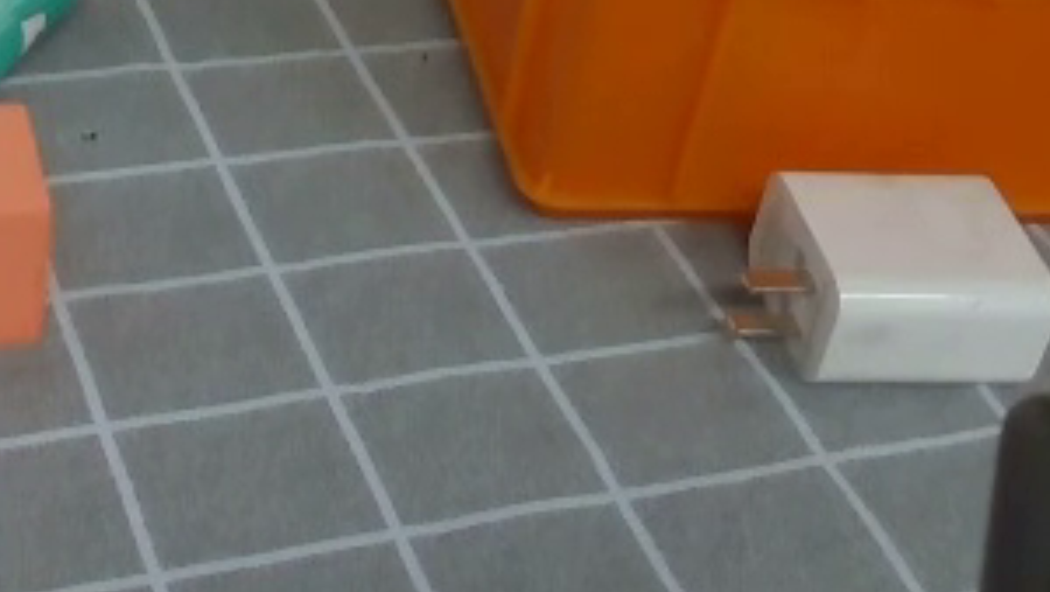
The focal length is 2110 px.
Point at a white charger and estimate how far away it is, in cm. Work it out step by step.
Pixel: (883, 274)
Edge pixels: (750, 276), (1048, 276)
Size in the image = 1048 - 750 = 298 px
True size ≈ 6.4 cm
Distance from the camera = focal length * true size / size in the image = 2110 * 6.4 / 298 = 45.3 cm
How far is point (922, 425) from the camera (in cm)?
46.2
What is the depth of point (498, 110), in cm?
53.5
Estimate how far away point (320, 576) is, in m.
0.41
